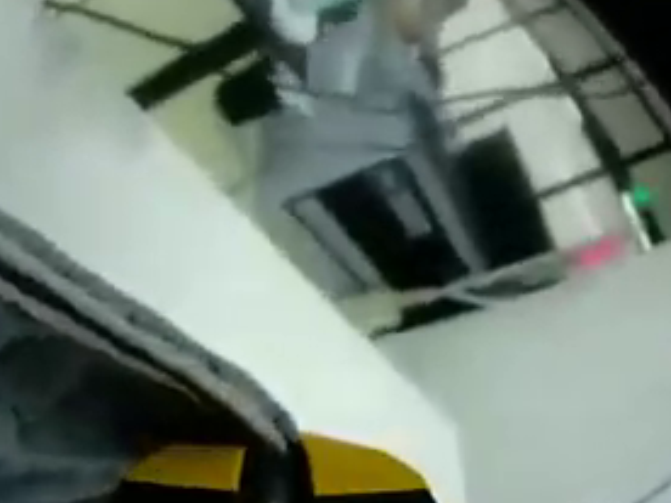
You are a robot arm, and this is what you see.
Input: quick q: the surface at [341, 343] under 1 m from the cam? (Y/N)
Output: Y.
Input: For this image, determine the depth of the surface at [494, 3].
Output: It's about 4.563 m away.
